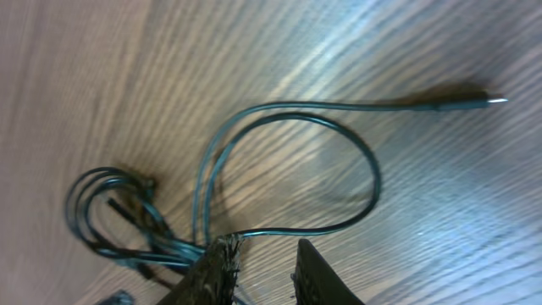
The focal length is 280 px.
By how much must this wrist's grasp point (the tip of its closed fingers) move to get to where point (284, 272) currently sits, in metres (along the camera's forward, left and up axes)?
(0.148, -0.015, -0.073)

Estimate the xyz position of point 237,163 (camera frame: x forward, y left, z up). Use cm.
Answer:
(22.3, 2.5, -1.0)

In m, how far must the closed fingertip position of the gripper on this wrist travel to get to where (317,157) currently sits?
0.111

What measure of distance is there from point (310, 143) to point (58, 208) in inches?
13.88

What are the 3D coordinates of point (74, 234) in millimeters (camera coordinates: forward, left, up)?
(360, 258, -110)

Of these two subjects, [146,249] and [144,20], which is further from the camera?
[146,249]

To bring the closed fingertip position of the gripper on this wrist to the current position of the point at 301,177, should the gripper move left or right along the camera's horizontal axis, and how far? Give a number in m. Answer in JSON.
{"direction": "right", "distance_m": 0.025}

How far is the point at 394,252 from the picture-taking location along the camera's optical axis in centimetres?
19.8

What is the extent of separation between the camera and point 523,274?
169 mm

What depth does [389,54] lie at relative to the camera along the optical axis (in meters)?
0.158

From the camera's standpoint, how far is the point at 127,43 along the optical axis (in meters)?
0.225

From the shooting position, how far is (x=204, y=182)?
244mm

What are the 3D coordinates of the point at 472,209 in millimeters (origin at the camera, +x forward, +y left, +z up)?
(168, -126, -36)

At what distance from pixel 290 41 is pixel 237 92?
0.174 feet

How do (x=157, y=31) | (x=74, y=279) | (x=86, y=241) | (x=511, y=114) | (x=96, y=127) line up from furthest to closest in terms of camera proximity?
(x=74, y=279), (x=86, y=241), (x=96, y=127), (x=157, y=31), (x=511, y=114)

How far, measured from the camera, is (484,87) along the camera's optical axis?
146 millimetres

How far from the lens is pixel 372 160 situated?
0.181 meters

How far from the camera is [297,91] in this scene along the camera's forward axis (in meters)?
0.185

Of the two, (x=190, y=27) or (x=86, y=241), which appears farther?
(x=86, y=241)

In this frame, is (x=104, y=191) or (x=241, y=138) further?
(x=104, y=191)

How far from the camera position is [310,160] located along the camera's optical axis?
0.198m

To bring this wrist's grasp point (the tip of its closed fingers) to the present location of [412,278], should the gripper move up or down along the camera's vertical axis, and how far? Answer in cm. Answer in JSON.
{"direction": "down", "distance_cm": 5.8}

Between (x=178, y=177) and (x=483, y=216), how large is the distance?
233mm

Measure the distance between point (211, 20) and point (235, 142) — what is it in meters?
0.090

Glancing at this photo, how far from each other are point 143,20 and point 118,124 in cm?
10.1

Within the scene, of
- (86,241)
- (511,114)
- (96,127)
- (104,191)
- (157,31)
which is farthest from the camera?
(86,241)

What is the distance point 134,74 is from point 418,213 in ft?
0.805
